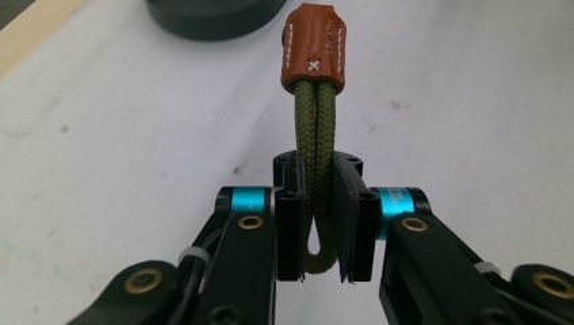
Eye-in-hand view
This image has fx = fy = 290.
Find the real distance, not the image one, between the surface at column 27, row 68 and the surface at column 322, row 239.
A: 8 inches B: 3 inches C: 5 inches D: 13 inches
D
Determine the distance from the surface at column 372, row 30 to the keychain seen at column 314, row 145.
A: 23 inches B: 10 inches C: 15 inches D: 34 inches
B
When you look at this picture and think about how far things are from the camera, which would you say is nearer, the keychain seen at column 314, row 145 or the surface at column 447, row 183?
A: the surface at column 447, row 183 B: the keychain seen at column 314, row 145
B
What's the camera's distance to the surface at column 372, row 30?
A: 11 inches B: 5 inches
A
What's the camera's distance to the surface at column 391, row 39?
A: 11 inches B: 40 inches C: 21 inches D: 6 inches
A
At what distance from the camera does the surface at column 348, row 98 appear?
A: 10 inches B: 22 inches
A
